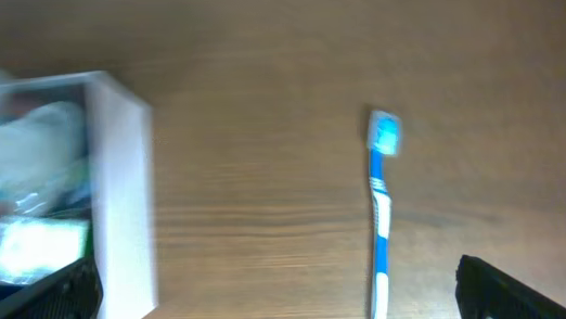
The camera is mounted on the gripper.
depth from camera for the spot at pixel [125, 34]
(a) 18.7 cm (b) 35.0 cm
(b)
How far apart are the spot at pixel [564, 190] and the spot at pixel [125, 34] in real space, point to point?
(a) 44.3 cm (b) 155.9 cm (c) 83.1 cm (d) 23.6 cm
(a)
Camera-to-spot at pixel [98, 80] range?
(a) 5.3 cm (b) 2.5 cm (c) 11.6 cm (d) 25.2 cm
(d)
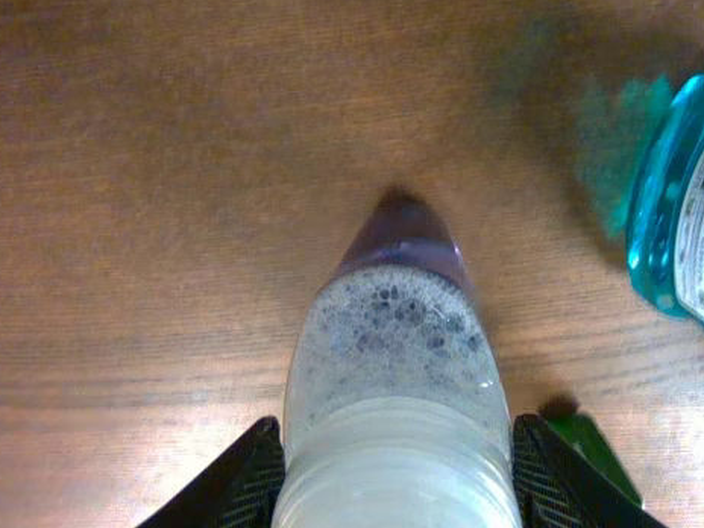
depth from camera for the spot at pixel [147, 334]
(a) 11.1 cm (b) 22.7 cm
(b)
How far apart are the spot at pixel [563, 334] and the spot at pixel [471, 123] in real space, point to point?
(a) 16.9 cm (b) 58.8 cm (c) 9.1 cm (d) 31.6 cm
(c)
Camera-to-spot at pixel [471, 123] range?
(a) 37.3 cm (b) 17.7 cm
(b)
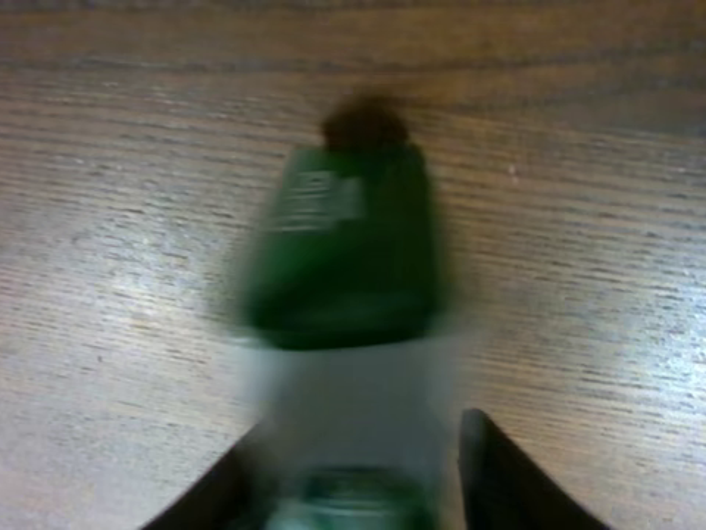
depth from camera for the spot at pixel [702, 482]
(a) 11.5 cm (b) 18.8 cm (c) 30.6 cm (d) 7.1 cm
(a)
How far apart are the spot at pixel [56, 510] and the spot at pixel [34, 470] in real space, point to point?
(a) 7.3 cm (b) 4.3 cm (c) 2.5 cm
(c)
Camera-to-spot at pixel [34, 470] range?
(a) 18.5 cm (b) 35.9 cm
(a)
